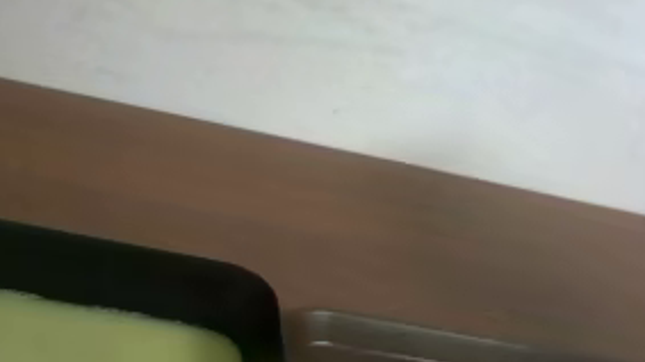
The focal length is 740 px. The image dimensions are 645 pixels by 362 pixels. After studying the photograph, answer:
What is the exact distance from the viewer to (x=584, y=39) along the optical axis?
0.648m

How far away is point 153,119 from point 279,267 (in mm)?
208

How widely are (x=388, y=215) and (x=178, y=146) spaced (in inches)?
6.71

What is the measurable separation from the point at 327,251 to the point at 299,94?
0.590 feet

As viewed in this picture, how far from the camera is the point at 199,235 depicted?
0.471 meters

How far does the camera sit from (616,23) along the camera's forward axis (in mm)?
645

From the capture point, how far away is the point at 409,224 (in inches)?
22.87

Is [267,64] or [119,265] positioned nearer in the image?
[119,265]

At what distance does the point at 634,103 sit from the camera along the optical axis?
26.87 inches

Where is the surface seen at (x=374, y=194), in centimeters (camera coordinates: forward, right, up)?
(60.8, 3.9, -1.1)

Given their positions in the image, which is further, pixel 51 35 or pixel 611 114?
pixel 611 114

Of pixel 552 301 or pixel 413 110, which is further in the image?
pixel 413 110

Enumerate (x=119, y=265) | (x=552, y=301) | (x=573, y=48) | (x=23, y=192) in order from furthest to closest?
1. (x=573, y=48)
2. (x=552, y=301)
3. (x=23, y=192)
4. (x=119, y=265)

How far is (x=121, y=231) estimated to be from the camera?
17.63 inches

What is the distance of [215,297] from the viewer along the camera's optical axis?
37.1 centimetres

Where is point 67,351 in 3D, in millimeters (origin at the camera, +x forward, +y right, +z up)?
(330, -119, -80)

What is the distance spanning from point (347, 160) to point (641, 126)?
0.255 m

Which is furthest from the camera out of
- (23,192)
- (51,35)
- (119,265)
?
(51,35)

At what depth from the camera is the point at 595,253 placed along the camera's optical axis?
0.632 metres

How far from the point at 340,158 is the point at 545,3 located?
201 mm

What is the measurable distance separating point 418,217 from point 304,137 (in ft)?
0.420

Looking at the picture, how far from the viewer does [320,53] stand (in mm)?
622

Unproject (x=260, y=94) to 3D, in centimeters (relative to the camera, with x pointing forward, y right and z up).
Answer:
(63.1, -5.4, 7.3)
